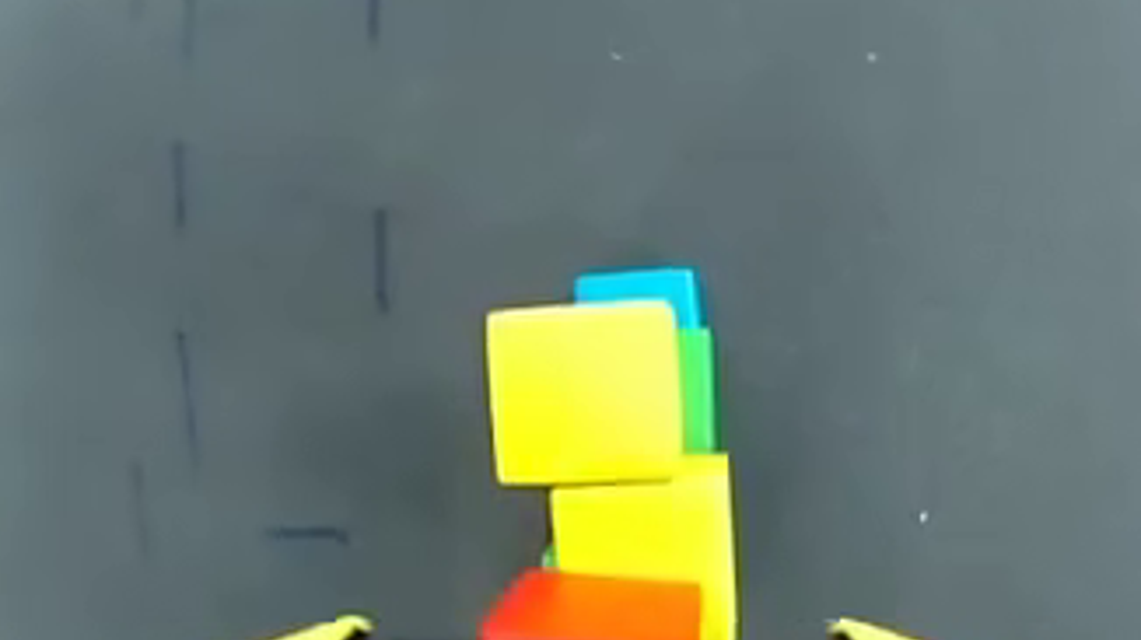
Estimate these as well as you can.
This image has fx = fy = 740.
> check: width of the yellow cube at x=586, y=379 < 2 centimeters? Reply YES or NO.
NO
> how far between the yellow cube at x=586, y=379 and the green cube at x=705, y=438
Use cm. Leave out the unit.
4.2
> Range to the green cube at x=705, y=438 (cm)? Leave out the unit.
15.3
